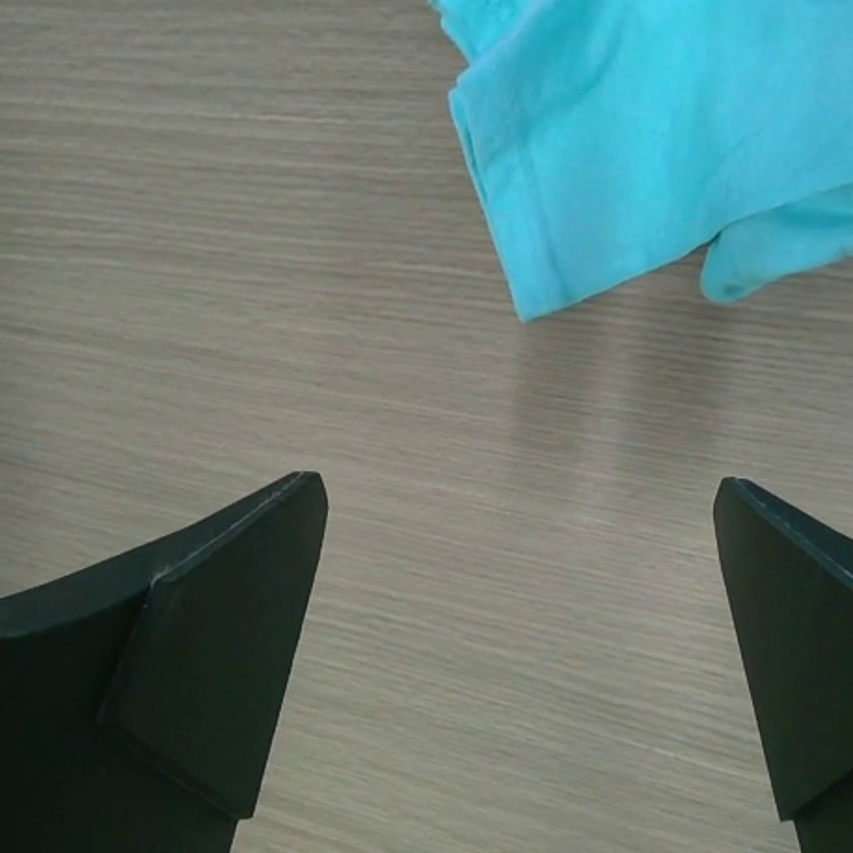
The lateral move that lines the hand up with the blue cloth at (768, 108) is 73 mm right.
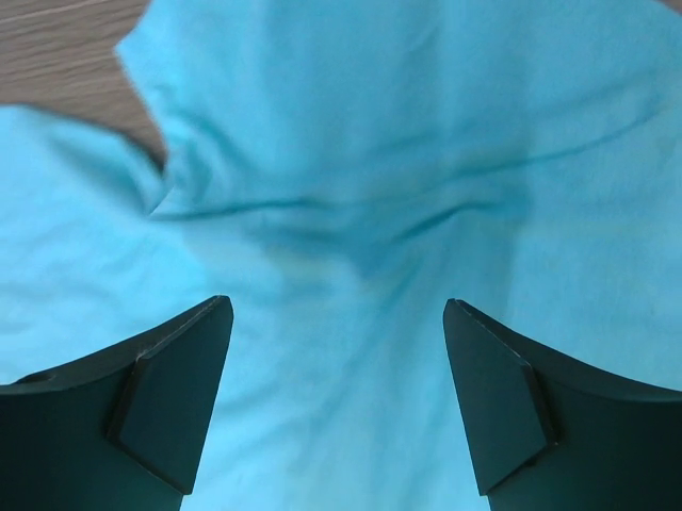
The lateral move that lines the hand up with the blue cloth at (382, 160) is 19 mm right.
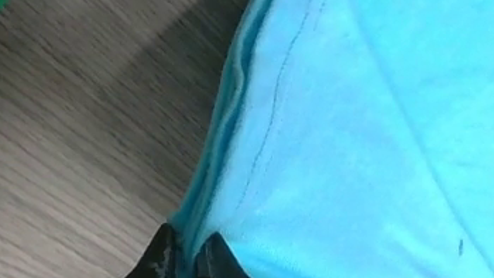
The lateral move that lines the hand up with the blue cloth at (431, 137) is 102 mm right.
